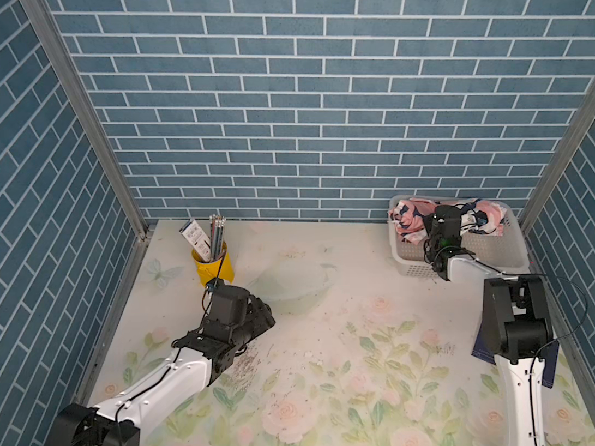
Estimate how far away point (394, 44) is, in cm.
85.5
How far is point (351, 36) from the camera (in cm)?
84.6
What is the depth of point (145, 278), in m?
1.108
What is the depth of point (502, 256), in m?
1.120
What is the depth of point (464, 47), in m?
0.865
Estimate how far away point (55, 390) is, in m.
0.863
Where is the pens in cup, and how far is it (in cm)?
(216, 224), 99.9 cm
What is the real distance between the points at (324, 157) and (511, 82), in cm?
47.3
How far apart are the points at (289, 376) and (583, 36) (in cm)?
97.8
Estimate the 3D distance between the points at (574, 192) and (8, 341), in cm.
130.6
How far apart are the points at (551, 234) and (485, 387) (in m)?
0.510
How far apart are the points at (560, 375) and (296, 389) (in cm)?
61.7
